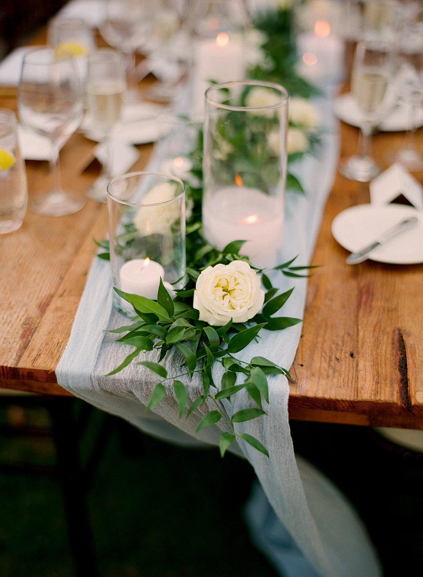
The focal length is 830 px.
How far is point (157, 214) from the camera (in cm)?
91.2
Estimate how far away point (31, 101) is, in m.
1.094
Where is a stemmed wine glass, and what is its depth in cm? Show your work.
Position in the image: (51, 118)
Opposite edges: (47, 47), (58, 216)
Span in the image = sqrt((58 - 47)^2 + (216 - 47)^2) = 169 px
True span: about 22.7 cm
Distance = focal length * true span / span in the image = 830 * 22.7 / 169 = 111.5 cm
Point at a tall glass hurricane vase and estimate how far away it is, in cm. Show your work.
Position in the image: (245, 167)
Opposite edges: (245, 80), (252, 264)
Span in the image = sqrt((252 - 245)^2 + (264 - 80)^2) = 184 px
True span: about 22.5 cm
Distance = focal length * true span / span in the image = 830 * 22.5 / 184 = 101.5 cm
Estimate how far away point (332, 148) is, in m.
1.330
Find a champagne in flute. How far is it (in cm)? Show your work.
Position in the image: (104, 106)
Opposite edges: (101, 201), (107, 48)
Span in the image = sqrt((107 - 101)^2 + (201 - 48)^2) = 153 px
True span: about 21.7 cm
Distance = focal length * true span / span in the image = 830 * 21.7 / 153 = 117.7 cm
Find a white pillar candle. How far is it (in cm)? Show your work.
Position in the image: (217, 65)
Opposite edges: (194, 111), (233, 40)
Span in the image = sqrt((233 - 194)^2 + (111 - 40)^2) = 81 px
True span: about 13.6 cm
Distance = focal length * true span / span in the image = 830 * 13.6 / 81 = 139.4 cm
